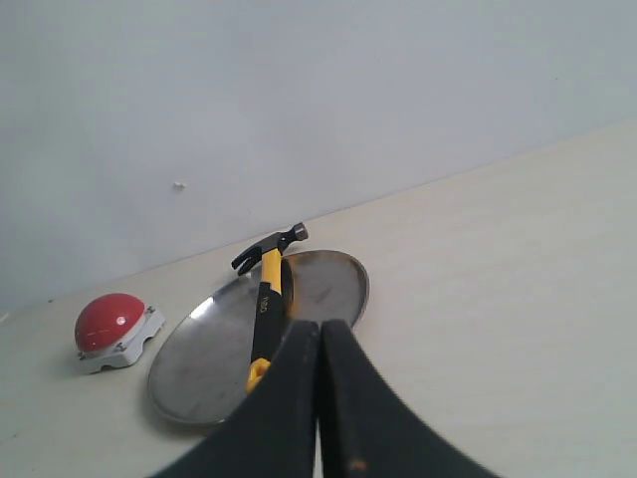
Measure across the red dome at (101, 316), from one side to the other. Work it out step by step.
True size ≈ 5.9 cm
Edge pixels: (89, 304), (122, 337)
Apparent size = √((122 - 89)² + (337 - 304)²) = 47 px
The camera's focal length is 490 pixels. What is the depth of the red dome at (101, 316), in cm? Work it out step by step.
Distance = focal length × true size / apparent size = 490 × 5.9 / 47 = 61.5 cm
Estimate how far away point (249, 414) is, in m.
0.077
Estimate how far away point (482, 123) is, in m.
0.635
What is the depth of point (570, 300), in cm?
39.7
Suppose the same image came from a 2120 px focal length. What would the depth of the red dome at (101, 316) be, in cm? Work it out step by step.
Distance = focal length × true size / apparent size = 2120 × 5.9 / 47 = 266.1 cm
